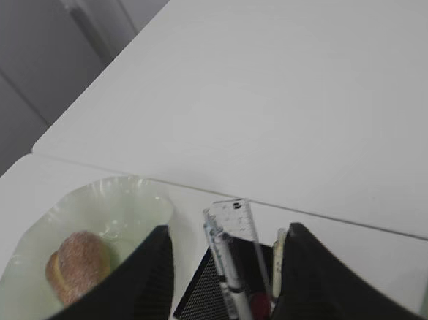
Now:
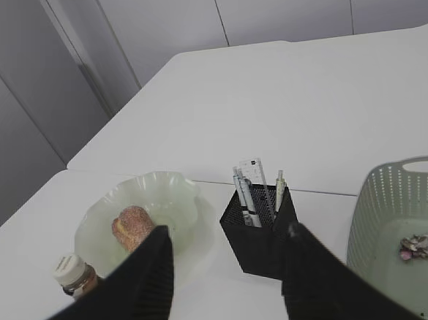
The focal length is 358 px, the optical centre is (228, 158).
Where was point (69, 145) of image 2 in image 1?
[56, 110]
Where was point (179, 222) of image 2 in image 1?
hidden
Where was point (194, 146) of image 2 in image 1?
[180, 130]
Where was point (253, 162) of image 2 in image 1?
[237, 205]
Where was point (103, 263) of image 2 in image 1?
[36, 318]
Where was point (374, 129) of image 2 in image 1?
out of view
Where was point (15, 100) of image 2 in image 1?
out of view
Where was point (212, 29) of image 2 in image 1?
out of view
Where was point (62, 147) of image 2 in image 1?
[48, 114]
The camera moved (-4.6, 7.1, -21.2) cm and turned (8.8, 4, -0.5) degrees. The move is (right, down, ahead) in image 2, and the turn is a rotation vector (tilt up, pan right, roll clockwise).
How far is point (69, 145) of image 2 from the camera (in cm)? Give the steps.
In image 1: (56, 110)
Lens distortion: small
Corrected for the turn = (56, 110) rotated by (-8.8, -4, 0.5) degrees = (26, 163)
Disparity in x = 26 - 69 = -43 px
Pixels from centre = 26 - 228 = -202 px
Depth = (focal length * move right - pixels from centre * move ahead) / disparity = (358 * (-4.6) - (-202) * (-21.2)) / (-43) = (-1646.8 - 4282.4) / (-43) = -5929.2 / (-43) = 137.9 cm
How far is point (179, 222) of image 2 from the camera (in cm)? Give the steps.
In image 1: hidden, so can't triangulate
Depth ≈ 62.7 cm
